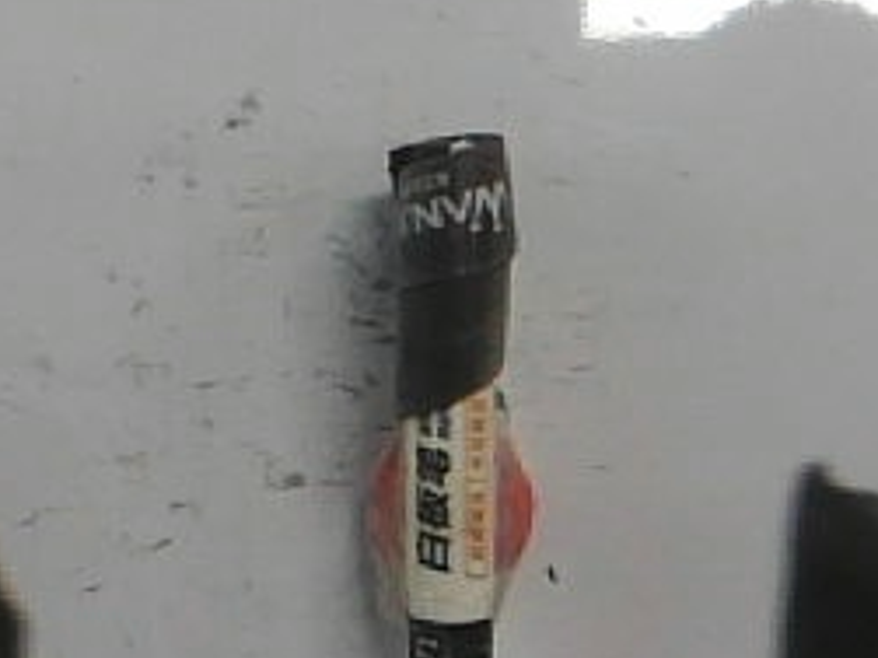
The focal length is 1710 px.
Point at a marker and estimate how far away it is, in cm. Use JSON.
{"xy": [445, 565], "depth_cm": 28.7}
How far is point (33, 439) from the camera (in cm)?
31.4
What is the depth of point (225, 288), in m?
0.311
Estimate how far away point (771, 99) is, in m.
0.305
